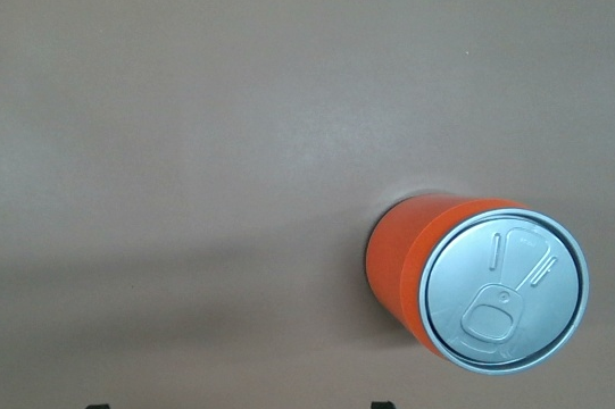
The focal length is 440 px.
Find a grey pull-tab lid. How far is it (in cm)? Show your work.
Pixel: (504, 286)
Opposite edges: (435, 342), (572, 239)
Apparent size = √((572 - 435)² + (342 - 239)²) = 171 px
Physical size ≈ 16.2 cm
Depth = focal length · physical size / apparent size = 440 · 16.2 / 171 = 41.7 cm
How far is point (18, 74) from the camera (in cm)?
57.7
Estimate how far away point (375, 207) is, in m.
0.607
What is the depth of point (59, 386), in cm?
64.6
